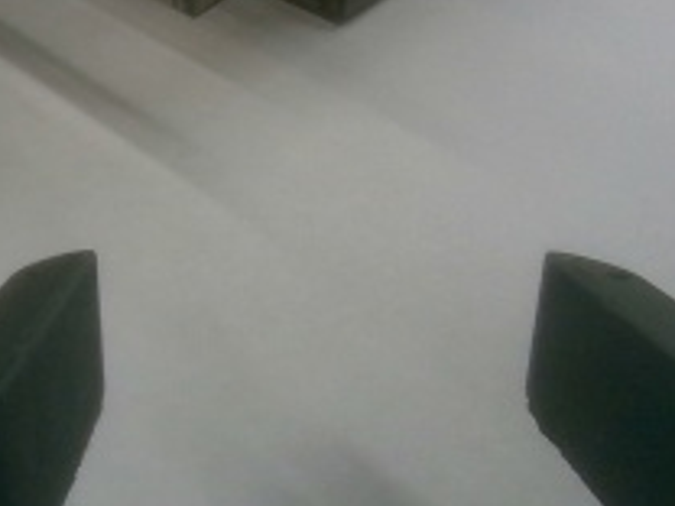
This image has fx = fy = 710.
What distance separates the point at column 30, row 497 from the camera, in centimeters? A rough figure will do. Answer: 7 cm
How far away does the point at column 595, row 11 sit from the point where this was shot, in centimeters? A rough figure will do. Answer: 26 cm
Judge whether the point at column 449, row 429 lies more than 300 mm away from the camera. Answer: no
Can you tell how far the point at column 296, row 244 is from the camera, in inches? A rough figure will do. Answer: 7 in
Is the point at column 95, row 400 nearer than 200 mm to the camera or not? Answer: yes
